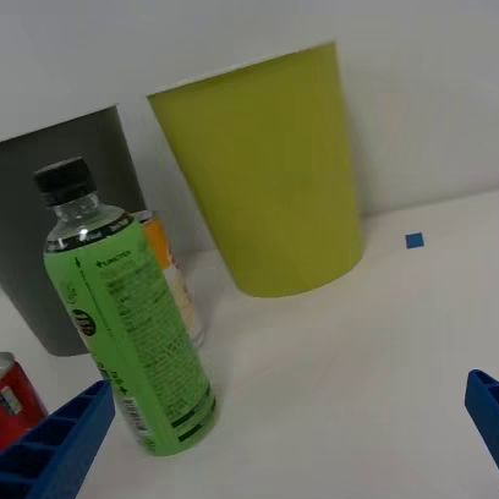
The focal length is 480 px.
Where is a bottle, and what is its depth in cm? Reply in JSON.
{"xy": [103, 269], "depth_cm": 27.9}
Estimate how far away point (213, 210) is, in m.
0.484
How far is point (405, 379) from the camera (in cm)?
34.1
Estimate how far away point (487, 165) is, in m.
0.610
